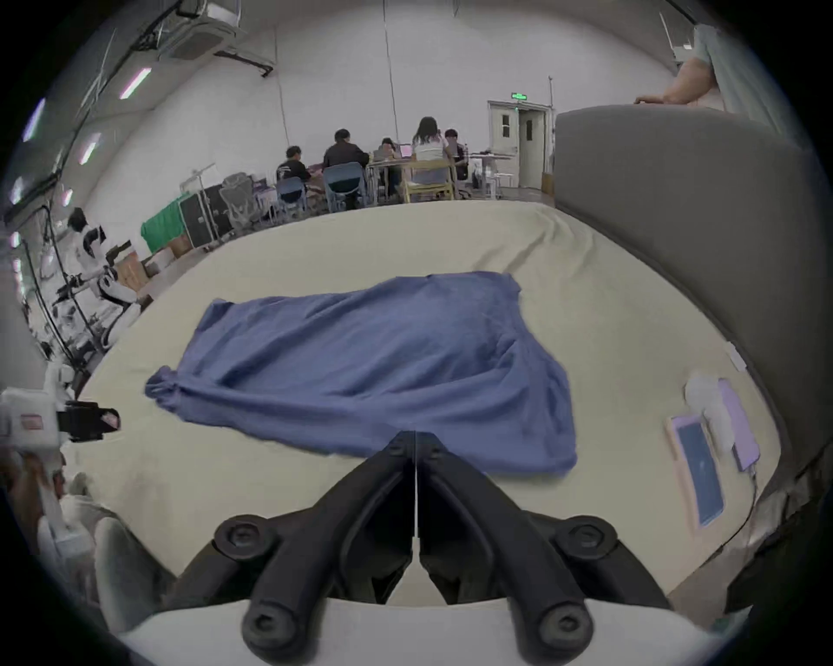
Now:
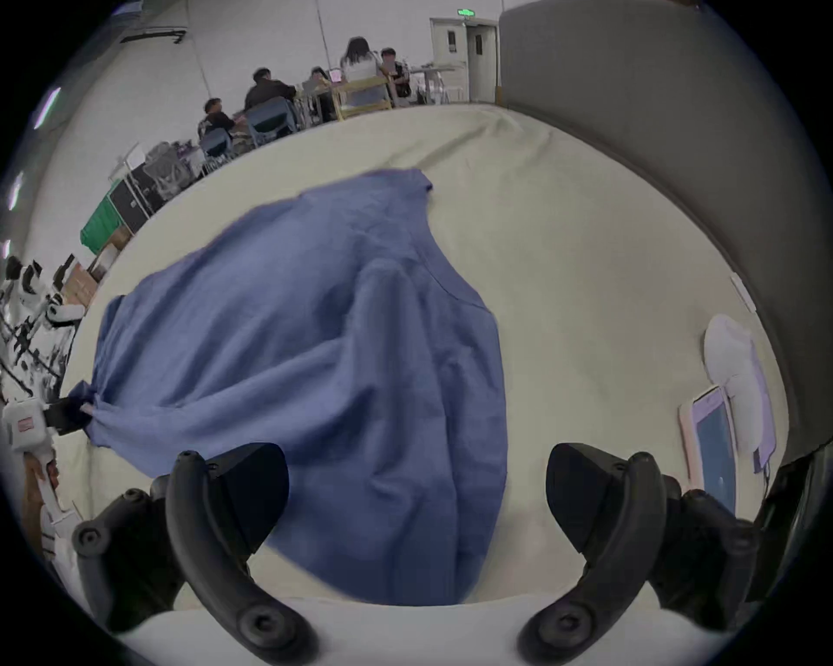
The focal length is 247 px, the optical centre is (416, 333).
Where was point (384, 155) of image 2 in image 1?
[475, 254]
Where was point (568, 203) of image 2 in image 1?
[604, 304]
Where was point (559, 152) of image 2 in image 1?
[599, 259]
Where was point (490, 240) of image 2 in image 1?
[557, 328]
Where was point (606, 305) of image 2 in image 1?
[621, 366]
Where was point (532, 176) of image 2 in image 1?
[581, 283]
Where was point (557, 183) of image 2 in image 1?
[597, 288]
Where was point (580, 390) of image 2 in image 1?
[606, 405]
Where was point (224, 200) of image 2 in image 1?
[337, 256]
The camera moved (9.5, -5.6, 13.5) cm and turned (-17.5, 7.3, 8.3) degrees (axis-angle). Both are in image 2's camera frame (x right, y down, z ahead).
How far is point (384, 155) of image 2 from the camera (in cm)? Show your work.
In image 1: (475, 254)
Lens distortion: too large to triangulate
Depth by eye: about 35.6 cm
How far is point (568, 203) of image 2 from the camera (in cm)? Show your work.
In image 1: (604, 304)
Lens distortion: too large to triangulate
Depth by eye: about 23.9 cm
